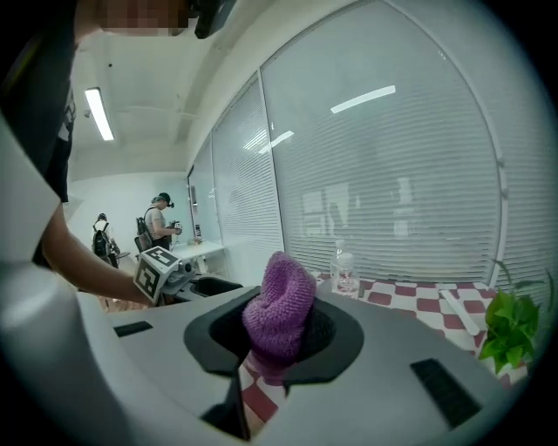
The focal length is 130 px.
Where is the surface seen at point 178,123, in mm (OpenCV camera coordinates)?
(-2212, -2174, 2132)

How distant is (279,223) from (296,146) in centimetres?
48.4

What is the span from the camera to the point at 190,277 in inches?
8.83

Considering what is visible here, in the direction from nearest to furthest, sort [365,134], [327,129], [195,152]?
[365,134] → [327,129] → [195,152]

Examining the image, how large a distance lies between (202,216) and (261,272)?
65.06 inches

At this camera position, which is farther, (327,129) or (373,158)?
(327,129)

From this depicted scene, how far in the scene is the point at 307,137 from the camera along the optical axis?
0.645 meters

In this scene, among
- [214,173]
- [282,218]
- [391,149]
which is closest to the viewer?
[391,149]

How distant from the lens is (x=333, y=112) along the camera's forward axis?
51.8 cm

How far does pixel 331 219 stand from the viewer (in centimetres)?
62.7

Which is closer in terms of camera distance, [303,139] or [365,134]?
[365,134]

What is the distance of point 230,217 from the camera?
1.355 meters

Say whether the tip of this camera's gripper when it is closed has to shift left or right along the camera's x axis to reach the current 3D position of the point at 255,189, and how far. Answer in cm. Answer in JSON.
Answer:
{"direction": "left", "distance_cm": 15.8}

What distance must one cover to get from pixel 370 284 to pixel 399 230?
25.3 centimetres

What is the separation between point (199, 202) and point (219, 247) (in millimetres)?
1221

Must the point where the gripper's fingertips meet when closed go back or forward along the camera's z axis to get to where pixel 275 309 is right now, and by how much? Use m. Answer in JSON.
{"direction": "back", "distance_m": 0.037}

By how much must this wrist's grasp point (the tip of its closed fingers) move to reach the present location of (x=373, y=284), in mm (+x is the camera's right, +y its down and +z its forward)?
(408, 215, 340)

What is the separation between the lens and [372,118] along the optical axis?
0.406 meters

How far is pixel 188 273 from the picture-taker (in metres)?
0.225

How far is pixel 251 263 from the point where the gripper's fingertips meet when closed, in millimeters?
1156

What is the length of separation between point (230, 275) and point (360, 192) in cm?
169.2

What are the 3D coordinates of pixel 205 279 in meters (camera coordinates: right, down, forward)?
(-0.150, 0.124, 0.243)

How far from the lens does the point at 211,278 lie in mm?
250

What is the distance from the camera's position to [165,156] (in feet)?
8.250

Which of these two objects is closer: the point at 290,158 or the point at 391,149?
the point at 391,149

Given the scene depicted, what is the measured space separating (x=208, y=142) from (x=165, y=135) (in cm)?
207.1

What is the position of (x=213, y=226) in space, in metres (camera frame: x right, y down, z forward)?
(-0.922, 0.084, 1.789)
